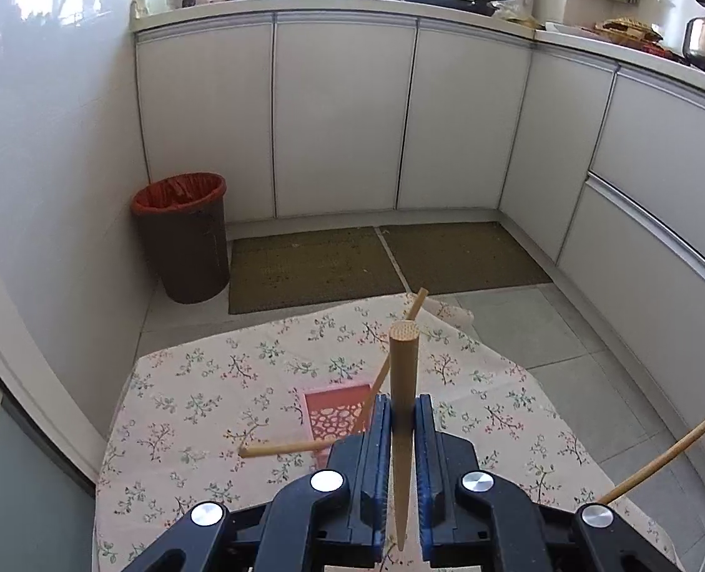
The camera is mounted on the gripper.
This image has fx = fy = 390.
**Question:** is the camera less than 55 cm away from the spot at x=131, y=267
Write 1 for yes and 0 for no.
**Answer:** 0

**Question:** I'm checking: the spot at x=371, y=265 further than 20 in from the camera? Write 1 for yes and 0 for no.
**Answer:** 1

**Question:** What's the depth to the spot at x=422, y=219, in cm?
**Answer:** The camera is 136.6 cm from the spot at x=422, y=219.

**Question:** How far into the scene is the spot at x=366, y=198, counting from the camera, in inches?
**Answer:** 49.6 in.

